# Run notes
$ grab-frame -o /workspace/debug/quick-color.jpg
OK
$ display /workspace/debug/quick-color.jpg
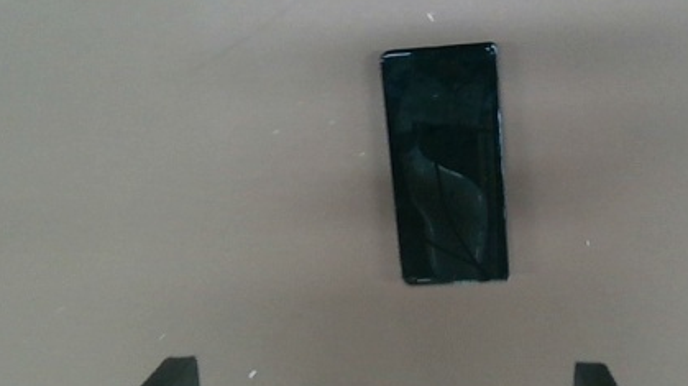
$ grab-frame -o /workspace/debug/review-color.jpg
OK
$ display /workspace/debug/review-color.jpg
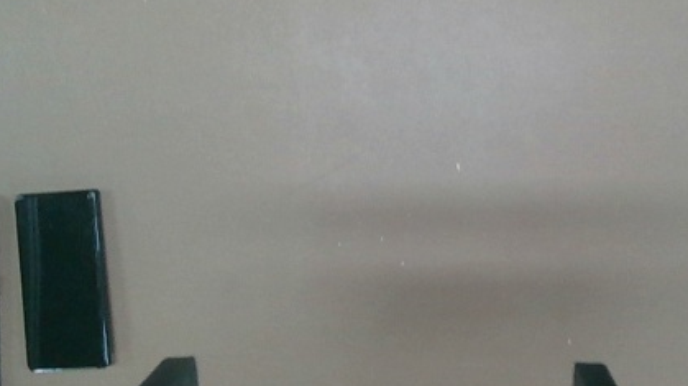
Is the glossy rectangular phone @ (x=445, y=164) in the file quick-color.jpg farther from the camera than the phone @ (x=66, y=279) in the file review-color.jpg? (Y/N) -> N
